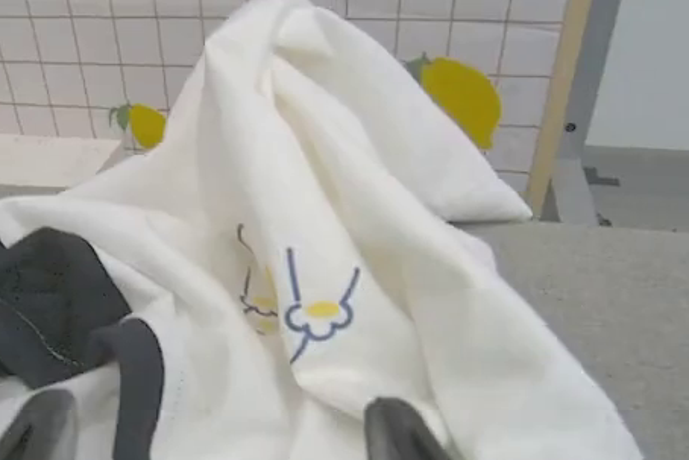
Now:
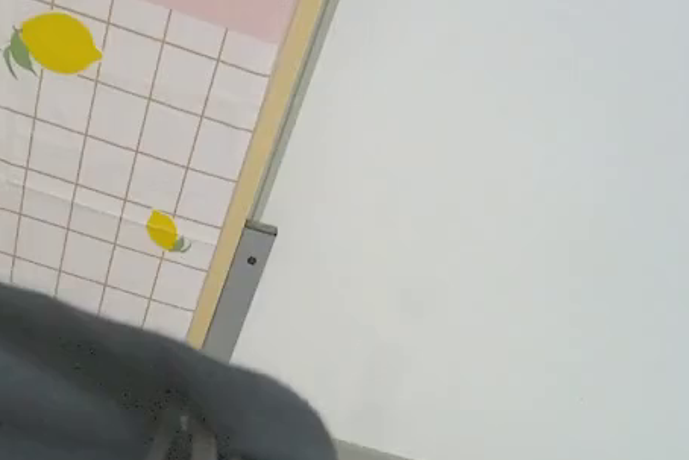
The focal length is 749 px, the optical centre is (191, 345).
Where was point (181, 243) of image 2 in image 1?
out of view
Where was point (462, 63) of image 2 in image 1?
out of view
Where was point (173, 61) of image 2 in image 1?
out of view
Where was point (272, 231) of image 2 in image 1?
out of view
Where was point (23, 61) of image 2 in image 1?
out of view
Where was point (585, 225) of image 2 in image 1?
out of view
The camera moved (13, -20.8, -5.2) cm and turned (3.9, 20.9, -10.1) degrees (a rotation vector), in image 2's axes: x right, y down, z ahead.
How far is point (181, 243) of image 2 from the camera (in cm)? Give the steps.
In image 1: out of view, so can't triangulate
Estimated depth ≈ 76.2 cm
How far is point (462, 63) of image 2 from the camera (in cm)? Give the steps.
In image 1: out of view, so can't triangulate
Estimated depth ≈ 79.5 cm
